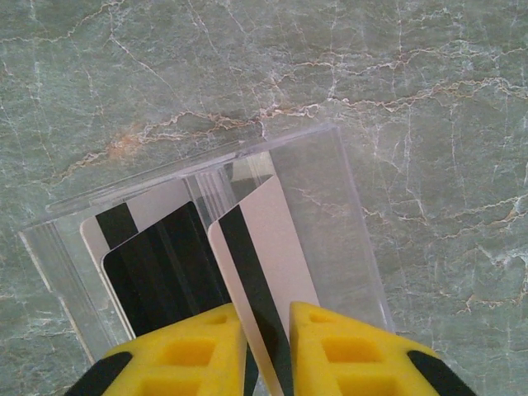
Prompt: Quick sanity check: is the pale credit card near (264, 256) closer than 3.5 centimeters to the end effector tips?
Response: yes

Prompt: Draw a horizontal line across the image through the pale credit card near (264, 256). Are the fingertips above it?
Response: no

